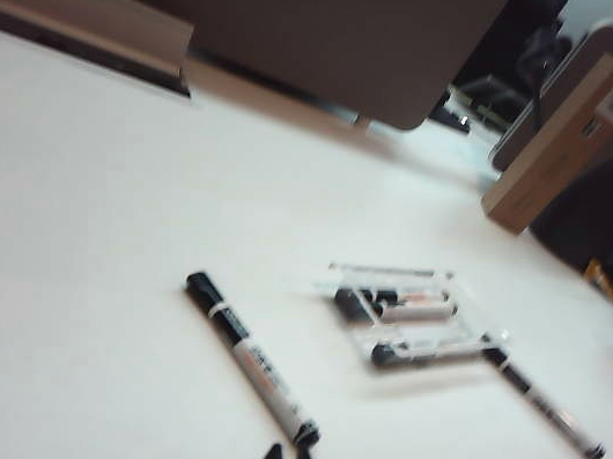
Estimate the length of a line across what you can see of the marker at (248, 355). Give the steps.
Actual size ~ 14.0 cm
Edge pixels: (189, 275), (312, 443)
Apparent size = sqrt((312 - 189)**2 + (443 - 275)**2) = 208 px
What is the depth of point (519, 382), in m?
0.499
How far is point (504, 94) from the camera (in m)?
1.434
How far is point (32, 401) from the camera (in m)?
0.256
